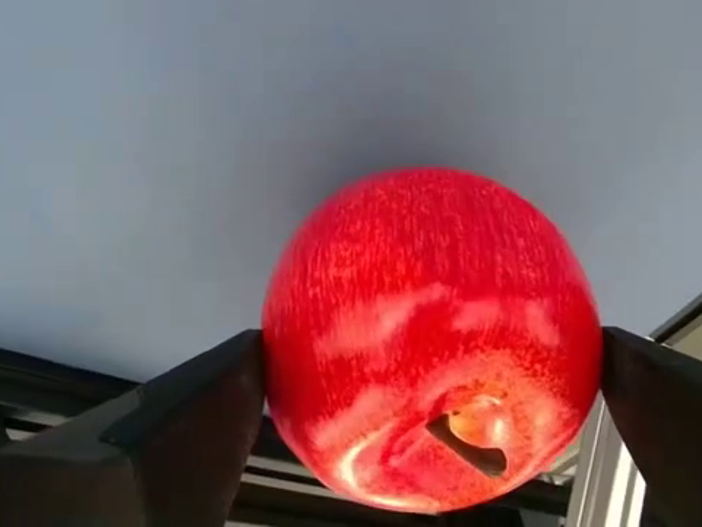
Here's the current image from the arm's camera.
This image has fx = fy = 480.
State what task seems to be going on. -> The gripper seems to be picking up or moving a red apple.
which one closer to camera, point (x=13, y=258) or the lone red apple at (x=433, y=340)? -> The lone red apple at (x=433, y=340).
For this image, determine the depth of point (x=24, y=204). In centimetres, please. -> Around 12 cm.
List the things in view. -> Red apple, two dark gripper fingers, grey surface, dark and light strips
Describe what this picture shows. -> A shiny red apple is held between two dark gripper fingers in front of a plain grey surface, with dark and light metallic-looking strips below.
